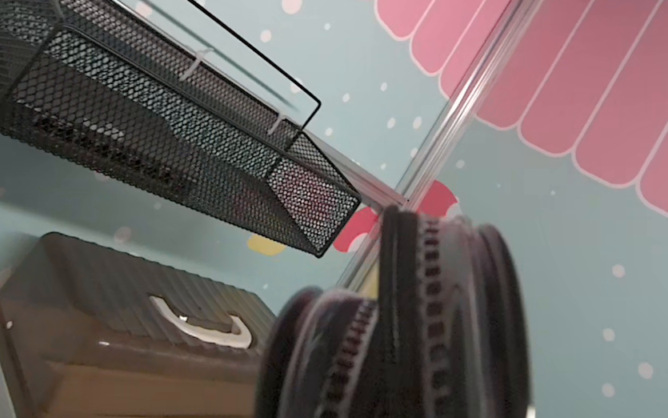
the pouch at (401, 387)/the spot at pixel (116, 263) farther from lens: the spot at pixel (116, 263)
farther from lens, the spot at pixel (425, 386) or the spot at pixel (236, 271): the spot at pixel (236, 271)
nearest to cam (the spot at pixel (611, 33)|the spot at pixel (426, 351)): the spot at pixel (426, 351)
distance camera to the spot at pixel (398, 312): 3 in
the spot at pixel (509, 28) camera depth: 37 in
